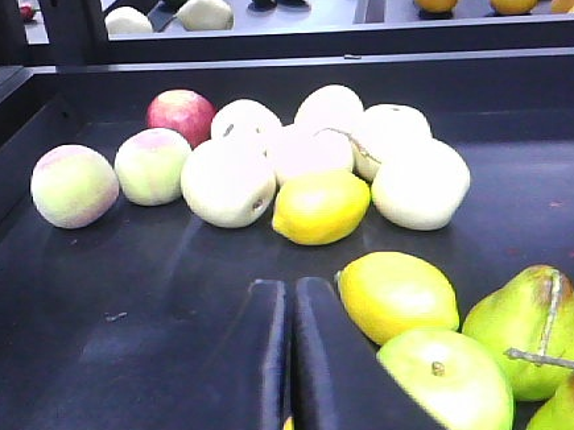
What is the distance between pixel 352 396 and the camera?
0.081 m

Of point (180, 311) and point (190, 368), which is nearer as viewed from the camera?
point (190, 368)

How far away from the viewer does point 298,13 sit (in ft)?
3.886

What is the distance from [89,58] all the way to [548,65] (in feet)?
1.880

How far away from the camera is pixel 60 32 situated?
2.673ft

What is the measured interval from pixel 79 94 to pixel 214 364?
798 millimetres

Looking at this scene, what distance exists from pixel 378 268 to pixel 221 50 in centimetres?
52.6

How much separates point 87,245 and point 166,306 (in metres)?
0.127

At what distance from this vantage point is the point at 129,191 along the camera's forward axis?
2.099 ft

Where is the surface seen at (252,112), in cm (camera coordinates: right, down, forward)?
(-3.6, -10.6, 67.1)

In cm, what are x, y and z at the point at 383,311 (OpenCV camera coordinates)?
(6.4, 6.4, 44.1)

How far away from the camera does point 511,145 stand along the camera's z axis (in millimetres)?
715

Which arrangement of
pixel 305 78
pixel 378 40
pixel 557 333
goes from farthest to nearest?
pixel 378 40
pixel 305 78
pixel 557 333

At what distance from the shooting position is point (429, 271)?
17.87 inches

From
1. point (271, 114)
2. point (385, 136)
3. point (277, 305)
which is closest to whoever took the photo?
point (277, 305)

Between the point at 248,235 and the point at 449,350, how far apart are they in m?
0.269

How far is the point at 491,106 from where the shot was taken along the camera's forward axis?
78.7 cm

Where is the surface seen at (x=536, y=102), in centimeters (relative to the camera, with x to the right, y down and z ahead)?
(29.9, -13.6, 77.9)

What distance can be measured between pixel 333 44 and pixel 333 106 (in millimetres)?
226

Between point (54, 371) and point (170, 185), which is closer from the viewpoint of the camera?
point (54, 371)

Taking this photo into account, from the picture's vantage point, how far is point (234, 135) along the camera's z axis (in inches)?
25.50

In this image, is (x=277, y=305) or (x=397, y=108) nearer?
(x=277, y=305)

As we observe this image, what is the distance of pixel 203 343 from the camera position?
0.494m
